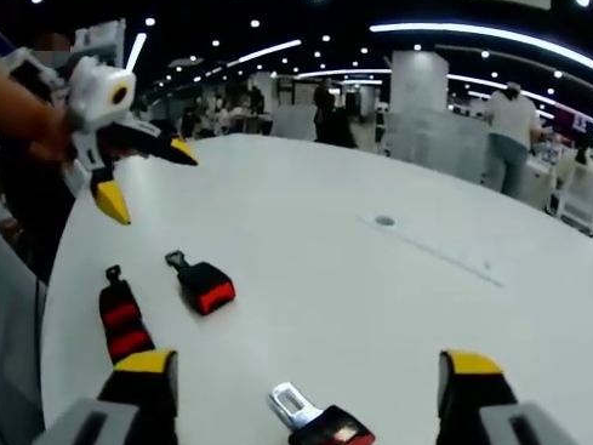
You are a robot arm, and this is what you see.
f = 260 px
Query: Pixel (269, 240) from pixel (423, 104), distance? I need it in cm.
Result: 489.7 cm
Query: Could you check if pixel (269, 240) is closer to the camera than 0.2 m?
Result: no
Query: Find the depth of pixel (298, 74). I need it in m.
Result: 5.630 m
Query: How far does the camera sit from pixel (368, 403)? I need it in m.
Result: 0.170 m
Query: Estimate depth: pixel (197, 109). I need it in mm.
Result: 5195 mm
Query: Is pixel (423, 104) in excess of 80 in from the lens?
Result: yes
